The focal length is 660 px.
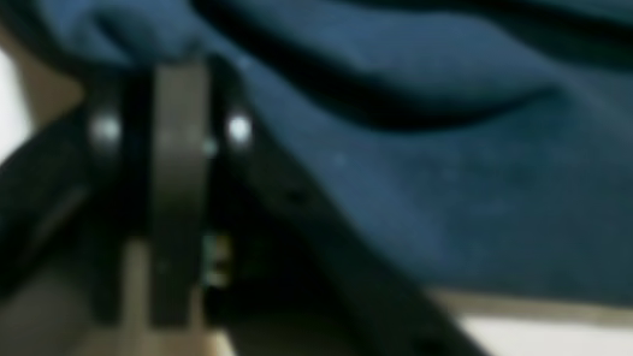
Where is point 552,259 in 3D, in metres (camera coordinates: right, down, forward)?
(0.045, 0.016, 0.148)

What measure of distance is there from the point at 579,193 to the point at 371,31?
5.4 cm

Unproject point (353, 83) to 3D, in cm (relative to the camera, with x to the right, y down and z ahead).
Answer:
(0.6, -1.9, 13.3)

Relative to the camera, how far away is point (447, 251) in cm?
13.9

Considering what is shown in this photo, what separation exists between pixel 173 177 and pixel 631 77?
117 millimetres

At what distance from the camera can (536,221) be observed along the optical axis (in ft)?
0.482

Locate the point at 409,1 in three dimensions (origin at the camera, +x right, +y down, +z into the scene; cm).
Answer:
(1.8, -3.7, 14.3)

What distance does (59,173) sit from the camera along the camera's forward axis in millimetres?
86

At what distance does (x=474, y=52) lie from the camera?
0.145m

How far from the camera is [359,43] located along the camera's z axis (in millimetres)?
133

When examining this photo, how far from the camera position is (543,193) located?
0.484 ft

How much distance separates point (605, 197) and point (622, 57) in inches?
1.42

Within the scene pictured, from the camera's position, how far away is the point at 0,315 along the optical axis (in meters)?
0.069

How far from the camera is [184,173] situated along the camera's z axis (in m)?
0.094

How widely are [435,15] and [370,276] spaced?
8.3 cm

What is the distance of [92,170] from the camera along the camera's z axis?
9.0 centimetres

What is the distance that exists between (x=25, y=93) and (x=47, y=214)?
4.3cm
